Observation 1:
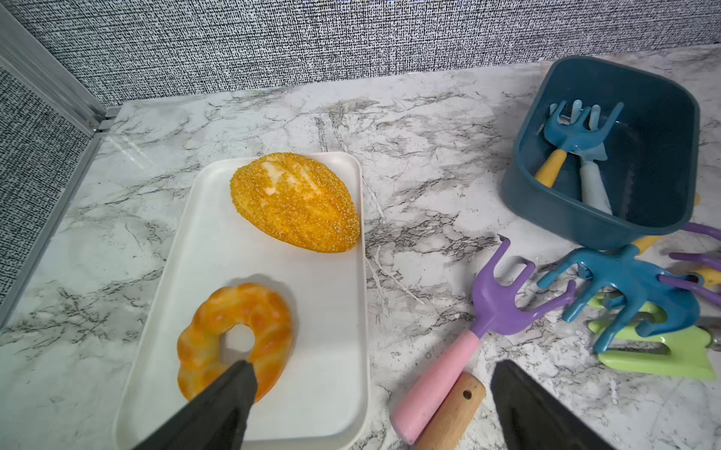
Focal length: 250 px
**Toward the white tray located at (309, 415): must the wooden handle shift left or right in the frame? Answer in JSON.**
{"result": "left"}

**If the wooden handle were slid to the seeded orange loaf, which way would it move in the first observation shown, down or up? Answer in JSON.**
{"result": "up"}

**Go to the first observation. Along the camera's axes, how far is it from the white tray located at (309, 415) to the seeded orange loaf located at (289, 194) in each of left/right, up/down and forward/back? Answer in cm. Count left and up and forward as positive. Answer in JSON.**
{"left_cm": 2.9, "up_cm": 18.4, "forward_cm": 3.7}

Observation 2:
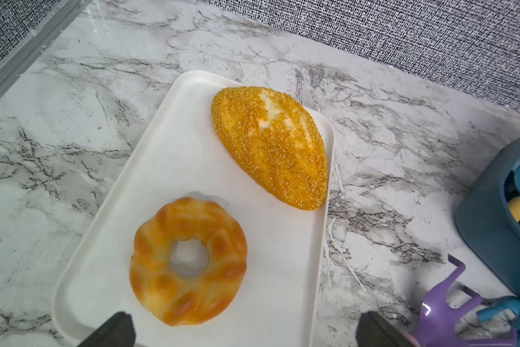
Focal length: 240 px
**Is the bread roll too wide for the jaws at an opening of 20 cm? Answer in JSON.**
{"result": false}

